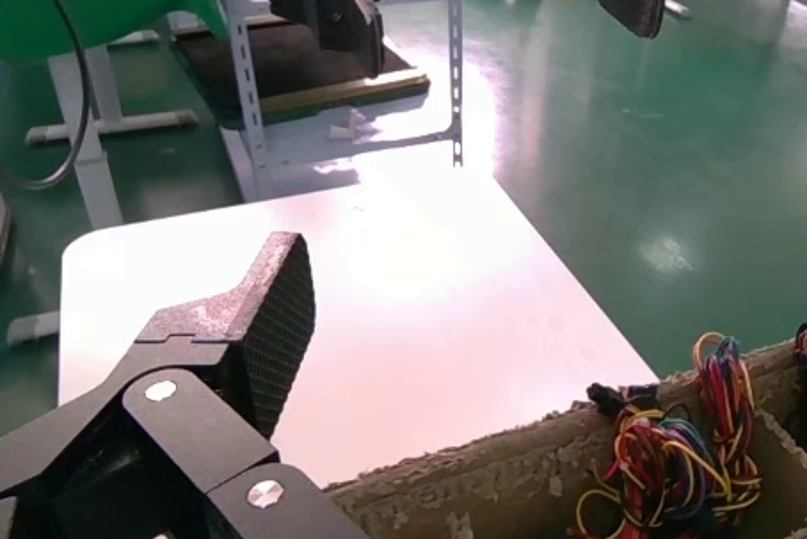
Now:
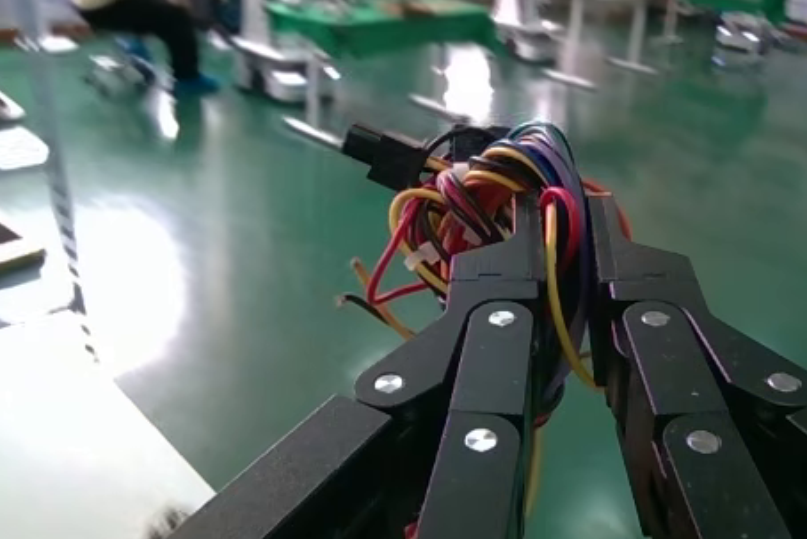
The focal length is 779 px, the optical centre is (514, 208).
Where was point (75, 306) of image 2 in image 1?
[453, 134]
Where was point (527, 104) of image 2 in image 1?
out of view
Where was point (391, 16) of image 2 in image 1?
out of view
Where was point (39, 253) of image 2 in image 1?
[425, 82]
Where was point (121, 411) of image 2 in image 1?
[530, 235]
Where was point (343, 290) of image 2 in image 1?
[680, 162]
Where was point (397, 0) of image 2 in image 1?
out of view
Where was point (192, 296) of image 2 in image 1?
[535, 144]
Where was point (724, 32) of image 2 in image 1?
out of view
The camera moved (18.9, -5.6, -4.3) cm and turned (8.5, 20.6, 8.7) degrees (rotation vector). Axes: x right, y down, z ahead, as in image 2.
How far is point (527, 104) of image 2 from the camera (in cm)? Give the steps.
Match in image 1: out of view, so can't triangulate
Depth by eye: about 486.7 cm
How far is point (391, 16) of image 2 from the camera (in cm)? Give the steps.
Match in image 1: out of view, so can't triangulate
Depth by eye: about 364.1 cm
